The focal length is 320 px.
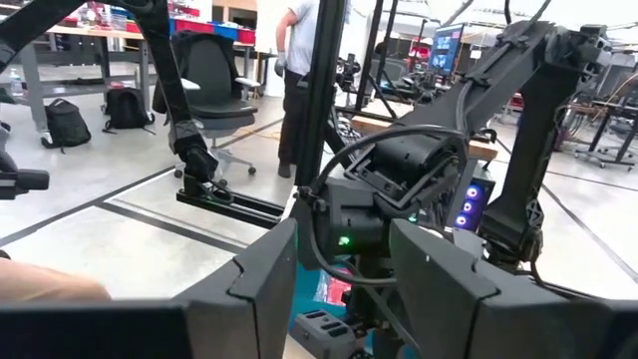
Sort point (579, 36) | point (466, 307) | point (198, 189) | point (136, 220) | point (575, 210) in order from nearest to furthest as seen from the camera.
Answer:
1. point (466, 307)
2. point (579, 36)
3. point (198, 189)
4. point (136, 220)
5. point (575, 210)

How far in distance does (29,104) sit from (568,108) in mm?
3640

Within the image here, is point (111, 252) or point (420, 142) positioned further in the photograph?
point (111, 252)

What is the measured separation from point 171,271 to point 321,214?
1.694 metres

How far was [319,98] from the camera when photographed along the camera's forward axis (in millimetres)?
532

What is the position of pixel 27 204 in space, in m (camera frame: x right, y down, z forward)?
(-1.826, 0.176, 2.027)

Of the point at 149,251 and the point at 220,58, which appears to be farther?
the point at 220,58

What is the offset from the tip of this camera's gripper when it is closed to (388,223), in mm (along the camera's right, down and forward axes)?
(51, 22, 171)

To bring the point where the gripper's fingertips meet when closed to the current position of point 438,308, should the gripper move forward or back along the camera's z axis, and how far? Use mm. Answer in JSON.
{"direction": "back", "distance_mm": 35}

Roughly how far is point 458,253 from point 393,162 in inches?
8.77

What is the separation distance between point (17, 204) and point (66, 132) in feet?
3.597

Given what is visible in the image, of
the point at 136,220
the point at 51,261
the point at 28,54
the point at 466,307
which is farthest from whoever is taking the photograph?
the point at 28,54

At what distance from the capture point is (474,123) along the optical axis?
1.012ft

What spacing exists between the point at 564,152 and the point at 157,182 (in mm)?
6110

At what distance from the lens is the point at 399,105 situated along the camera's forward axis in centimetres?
228.6

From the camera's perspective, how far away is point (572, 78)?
369 mm

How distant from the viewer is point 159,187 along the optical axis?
8.178 ft

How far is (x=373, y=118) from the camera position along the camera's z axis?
1.886m

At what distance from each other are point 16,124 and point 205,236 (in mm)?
2708

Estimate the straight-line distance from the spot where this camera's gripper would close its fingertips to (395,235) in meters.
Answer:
0.016

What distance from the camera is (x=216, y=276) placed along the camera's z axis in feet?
0.216

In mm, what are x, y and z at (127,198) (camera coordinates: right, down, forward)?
(-1343, 155, 2277)

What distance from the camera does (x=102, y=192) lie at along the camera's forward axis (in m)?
2.305

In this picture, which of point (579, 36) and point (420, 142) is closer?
point (420, 142)

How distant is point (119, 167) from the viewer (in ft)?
8.884

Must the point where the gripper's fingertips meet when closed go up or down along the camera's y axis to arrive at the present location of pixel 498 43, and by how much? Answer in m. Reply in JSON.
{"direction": "up", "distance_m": 0.163}

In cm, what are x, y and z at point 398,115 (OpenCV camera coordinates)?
(48.7, -37.3, 195.3)
